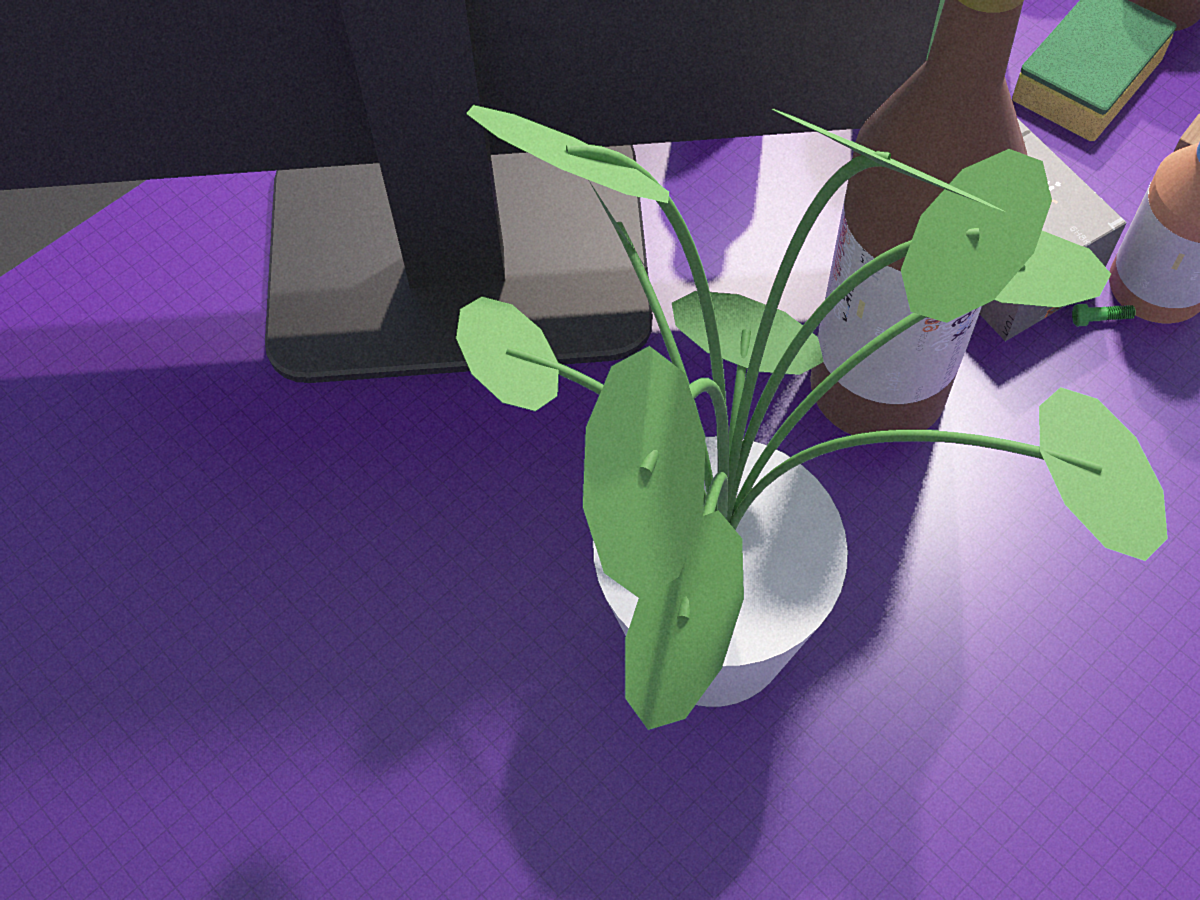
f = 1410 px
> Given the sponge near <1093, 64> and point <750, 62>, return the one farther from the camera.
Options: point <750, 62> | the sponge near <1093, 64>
the sponge near <1093, 64>
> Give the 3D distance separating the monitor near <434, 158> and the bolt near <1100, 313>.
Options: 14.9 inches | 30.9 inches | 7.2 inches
14.9 inches
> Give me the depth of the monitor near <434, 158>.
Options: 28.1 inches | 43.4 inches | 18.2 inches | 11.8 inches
28.1 inches
